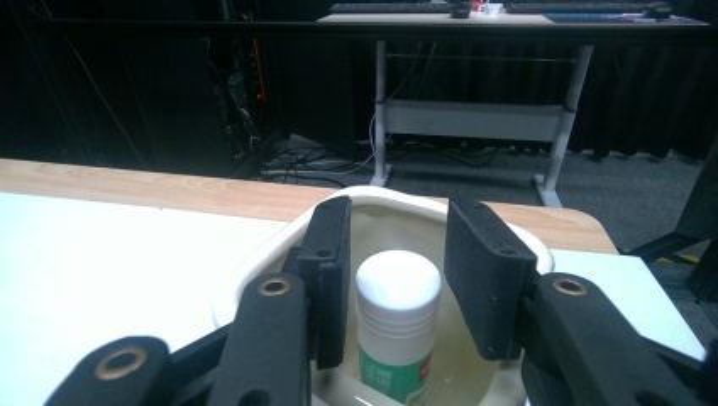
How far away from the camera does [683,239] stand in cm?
106.9

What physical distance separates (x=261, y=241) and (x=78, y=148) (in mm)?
1158

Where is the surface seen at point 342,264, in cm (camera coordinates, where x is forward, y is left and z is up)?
(7.2, 0.3, -1.2)

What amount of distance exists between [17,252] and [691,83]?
2.43 metres

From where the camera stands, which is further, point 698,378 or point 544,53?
point 544,53

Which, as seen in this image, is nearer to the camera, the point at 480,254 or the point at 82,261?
the point at 480,254

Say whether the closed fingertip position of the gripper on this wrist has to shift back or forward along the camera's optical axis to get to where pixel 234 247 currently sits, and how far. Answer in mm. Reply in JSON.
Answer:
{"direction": "forward", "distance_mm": 178}

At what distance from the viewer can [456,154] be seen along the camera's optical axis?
6.882ft

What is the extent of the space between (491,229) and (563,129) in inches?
65.09

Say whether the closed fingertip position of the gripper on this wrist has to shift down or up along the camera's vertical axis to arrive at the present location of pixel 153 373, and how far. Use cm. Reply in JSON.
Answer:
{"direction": "down", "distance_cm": 1.7}

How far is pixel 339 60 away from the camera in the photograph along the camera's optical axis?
1572 mm

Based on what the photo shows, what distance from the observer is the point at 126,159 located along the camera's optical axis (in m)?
1.23

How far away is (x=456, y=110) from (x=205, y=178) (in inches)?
55.29

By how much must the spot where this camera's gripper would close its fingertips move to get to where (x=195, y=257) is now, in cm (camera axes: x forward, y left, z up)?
(16.8, 13.4, -3.6)

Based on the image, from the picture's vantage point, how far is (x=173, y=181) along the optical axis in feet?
1.36

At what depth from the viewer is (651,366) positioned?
4.9cm

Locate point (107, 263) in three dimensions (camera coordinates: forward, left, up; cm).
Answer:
(27.7, 19.1, -4.6)

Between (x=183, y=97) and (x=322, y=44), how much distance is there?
0.64 meters

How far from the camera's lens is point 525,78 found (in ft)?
6.05

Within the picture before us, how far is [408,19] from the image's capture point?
1041mm

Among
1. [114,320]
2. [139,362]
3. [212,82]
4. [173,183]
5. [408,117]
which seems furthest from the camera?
[408,117]

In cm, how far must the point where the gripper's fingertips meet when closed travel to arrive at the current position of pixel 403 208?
1.9

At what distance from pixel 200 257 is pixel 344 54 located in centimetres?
142.9

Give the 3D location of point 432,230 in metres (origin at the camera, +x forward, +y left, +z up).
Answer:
(0.128, -0.025, -0.010)

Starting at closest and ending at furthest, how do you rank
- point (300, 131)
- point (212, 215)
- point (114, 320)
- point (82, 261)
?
point (114, 320) → point (82, 261) → point (212, 215) → point (300, 131)

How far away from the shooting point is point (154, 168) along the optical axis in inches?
49.50

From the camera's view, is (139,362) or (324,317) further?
(324,317)
